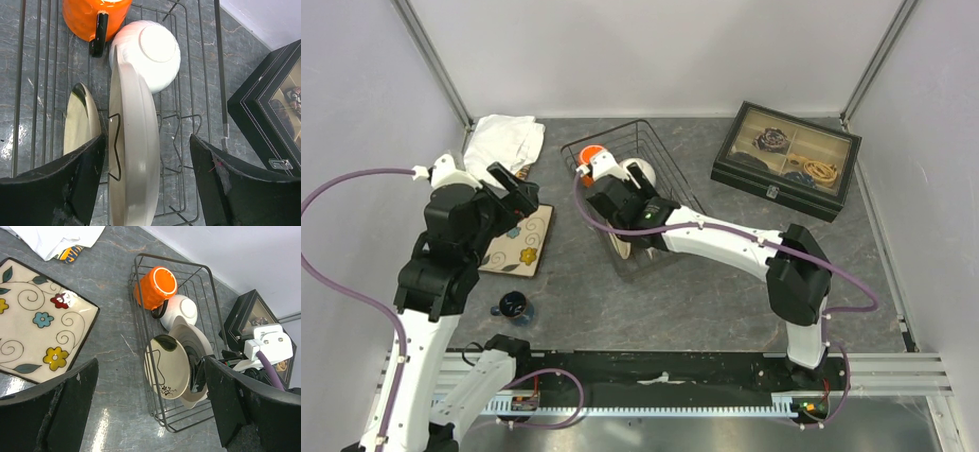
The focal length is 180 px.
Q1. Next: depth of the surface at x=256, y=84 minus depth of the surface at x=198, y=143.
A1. 0.263 m

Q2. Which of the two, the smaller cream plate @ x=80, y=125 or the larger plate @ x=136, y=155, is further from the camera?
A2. the smaller cream plate

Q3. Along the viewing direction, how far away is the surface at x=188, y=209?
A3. 0.341 m

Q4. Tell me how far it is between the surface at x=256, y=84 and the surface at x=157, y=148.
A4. 0.347 m

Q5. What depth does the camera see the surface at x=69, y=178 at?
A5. 0.083 m

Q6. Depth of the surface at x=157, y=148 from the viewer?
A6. 0.133 m

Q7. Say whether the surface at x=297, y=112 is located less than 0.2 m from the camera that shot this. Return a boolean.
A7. false

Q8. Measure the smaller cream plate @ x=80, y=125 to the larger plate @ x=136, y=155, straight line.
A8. 0.129 m

